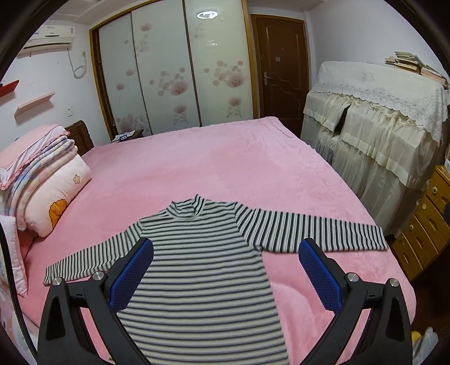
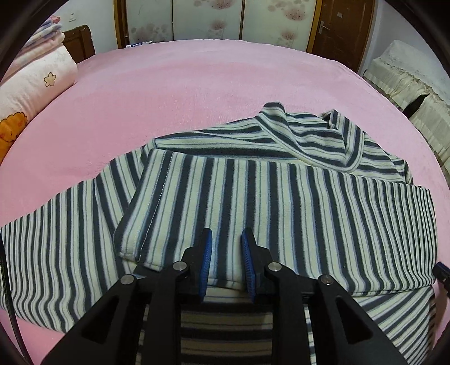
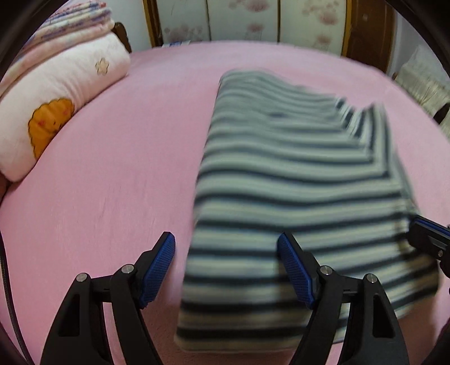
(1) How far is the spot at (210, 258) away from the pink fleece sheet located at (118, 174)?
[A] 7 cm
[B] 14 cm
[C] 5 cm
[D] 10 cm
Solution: [B]
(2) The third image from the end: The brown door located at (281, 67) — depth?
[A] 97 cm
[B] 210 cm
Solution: [B]
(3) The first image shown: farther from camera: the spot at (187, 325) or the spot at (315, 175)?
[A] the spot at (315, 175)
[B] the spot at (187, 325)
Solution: [A]
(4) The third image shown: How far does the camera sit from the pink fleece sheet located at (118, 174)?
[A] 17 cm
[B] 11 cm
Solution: [A]
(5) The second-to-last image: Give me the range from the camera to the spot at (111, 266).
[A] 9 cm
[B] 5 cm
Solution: [A]
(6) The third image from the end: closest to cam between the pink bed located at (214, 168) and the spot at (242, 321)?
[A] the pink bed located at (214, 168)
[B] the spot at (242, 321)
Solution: [B]
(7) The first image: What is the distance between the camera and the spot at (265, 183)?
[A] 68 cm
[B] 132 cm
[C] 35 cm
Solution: [A]
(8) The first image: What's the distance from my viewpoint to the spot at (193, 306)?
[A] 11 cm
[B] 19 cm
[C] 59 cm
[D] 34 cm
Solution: [D]
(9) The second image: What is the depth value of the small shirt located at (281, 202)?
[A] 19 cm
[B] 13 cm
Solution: [B]
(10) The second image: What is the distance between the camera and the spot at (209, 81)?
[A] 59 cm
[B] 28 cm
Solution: [B]
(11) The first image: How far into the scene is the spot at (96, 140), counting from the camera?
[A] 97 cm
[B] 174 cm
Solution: [B]
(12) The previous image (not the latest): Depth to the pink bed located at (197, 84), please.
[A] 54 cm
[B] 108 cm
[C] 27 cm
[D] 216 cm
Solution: [C]
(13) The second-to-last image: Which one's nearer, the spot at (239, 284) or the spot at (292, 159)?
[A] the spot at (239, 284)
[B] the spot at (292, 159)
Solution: [A]
